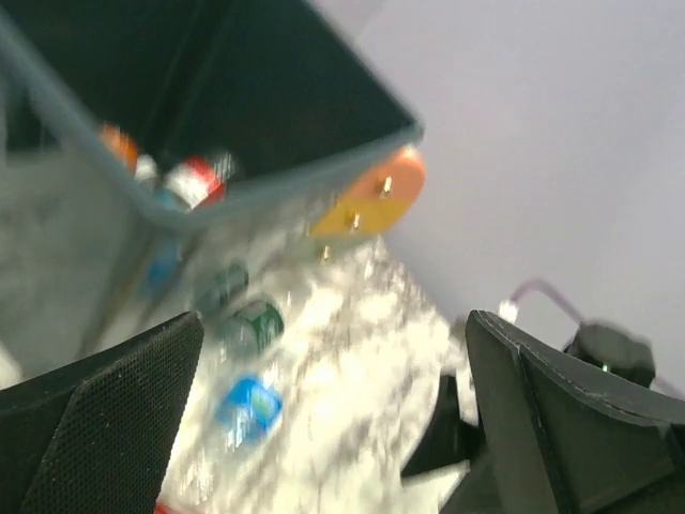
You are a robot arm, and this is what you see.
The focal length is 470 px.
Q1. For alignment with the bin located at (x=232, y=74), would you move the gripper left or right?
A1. Left.

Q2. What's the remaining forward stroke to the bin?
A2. 0.408 meters.

